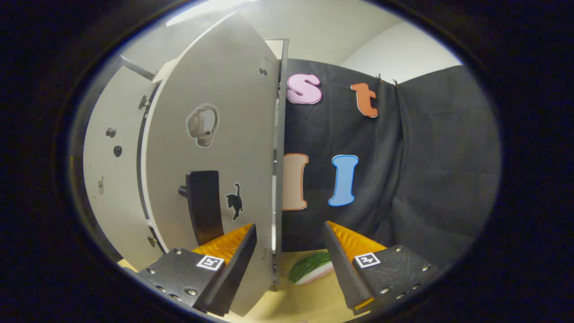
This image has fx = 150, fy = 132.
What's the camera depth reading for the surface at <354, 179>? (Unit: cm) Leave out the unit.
75.0

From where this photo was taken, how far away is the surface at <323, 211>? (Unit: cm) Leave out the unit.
75.2

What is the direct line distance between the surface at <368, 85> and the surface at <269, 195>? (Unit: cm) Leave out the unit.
101.6

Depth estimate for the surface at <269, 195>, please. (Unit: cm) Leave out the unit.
31.5

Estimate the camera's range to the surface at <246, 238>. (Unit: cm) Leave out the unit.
11.0

